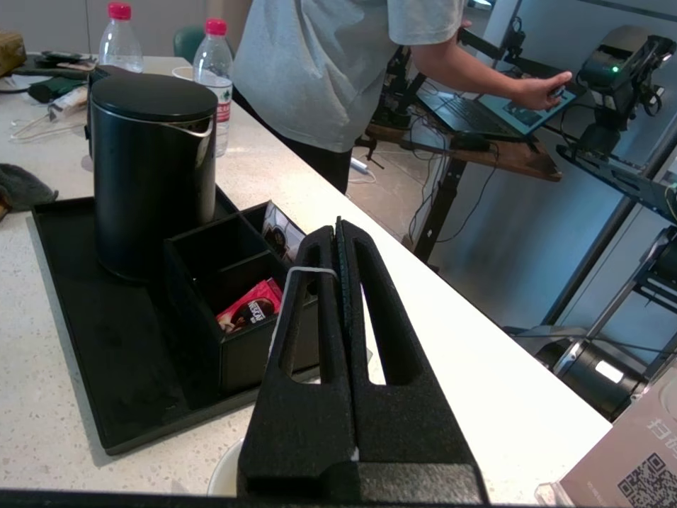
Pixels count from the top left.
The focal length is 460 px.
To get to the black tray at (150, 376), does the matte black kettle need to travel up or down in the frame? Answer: down
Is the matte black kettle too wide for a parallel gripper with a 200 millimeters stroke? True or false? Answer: False
